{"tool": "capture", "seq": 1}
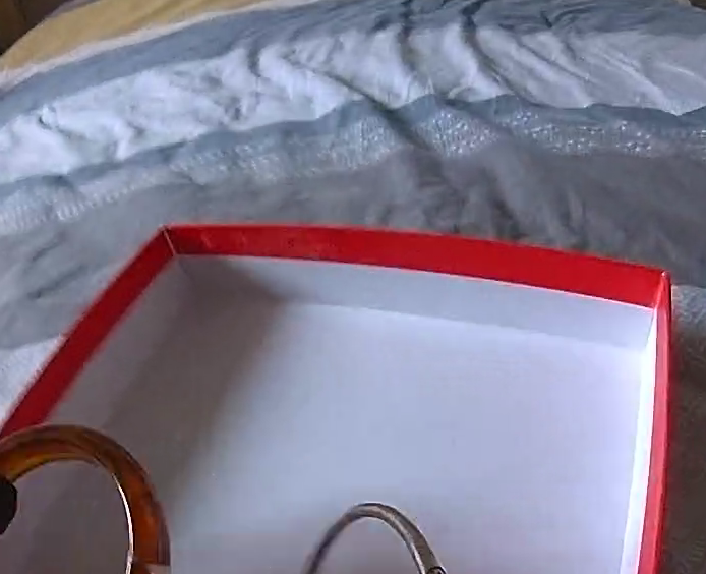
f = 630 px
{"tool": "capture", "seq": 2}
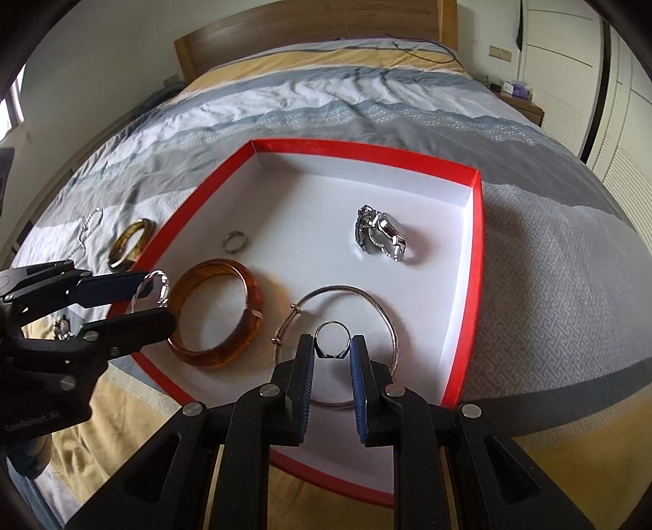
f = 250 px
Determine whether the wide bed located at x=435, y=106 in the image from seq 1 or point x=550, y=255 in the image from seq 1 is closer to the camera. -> point x=550, y=255 in the image from seq 1
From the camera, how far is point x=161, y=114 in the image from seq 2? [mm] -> 813
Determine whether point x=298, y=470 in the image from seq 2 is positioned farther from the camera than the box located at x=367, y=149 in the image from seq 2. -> no
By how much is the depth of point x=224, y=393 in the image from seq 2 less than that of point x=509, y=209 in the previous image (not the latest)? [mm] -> 180
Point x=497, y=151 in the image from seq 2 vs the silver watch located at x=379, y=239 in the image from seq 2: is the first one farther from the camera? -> yes
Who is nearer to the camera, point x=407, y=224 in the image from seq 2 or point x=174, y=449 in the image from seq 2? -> point x=174, y=449 in the image from seq 2
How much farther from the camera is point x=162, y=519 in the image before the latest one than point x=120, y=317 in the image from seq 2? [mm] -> 66
